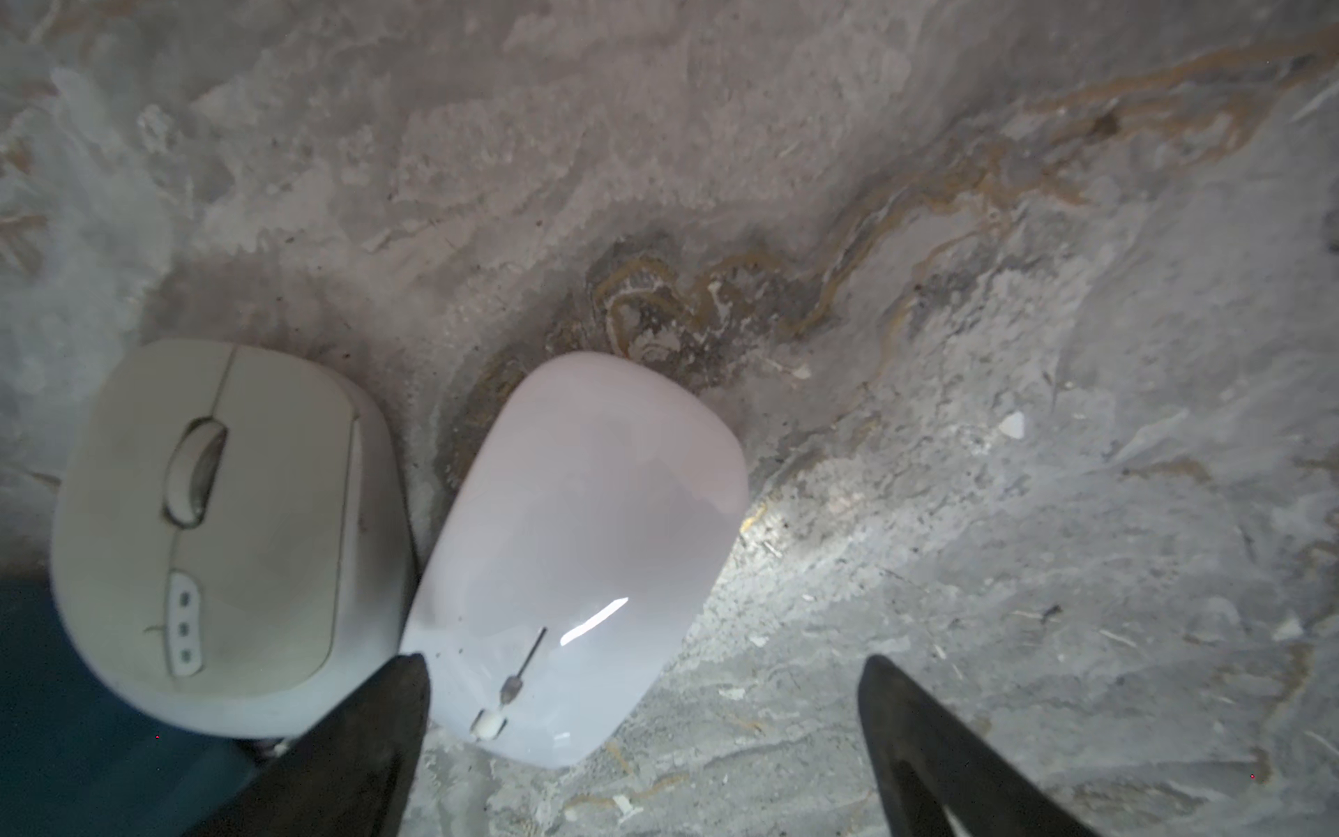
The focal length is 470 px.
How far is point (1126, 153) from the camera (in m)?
0.083
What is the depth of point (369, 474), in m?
0.099
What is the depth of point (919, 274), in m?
0.092
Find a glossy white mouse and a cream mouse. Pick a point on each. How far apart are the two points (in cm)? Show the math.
Glossy white mouse: at (586, 552), depth ≈ 9.2 cm
Cream mouse: at (231, 522), depth ≈ 9.0 cm
Difference across the image ≈ 6.8 cm
Depth difference = 9.2 − 9.0 = 0.2 cm
Total distance = √(difference across the image² + depth difference²) = √(6.8² + 0.2²) = 6.8 cm
